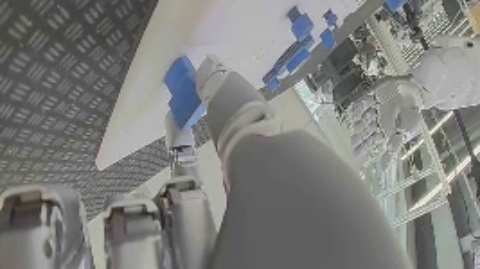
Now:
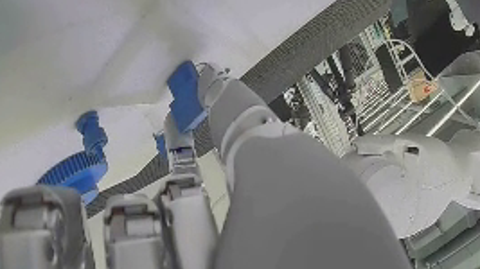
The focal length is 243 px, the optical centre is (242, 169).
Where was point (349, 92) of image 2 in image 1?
[418, 18]
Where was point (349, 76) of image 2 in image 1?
[416, 3]
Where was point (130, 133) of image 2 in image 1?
[318, 29]
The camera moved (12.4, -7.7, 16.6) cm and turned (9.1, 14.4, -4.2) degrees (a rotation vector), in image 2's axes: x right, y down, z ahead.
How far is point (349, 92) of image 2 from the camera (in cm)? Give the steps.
Match in image 1: (418, 18)
Lens distortion: too large to triangulate
Depth: about 70.9 cm
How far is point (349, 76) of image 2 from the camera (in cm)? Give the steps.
Match in image 1: (416, 3)
Lens distortion: too large to triangulate
Depth: about 69.3 cm
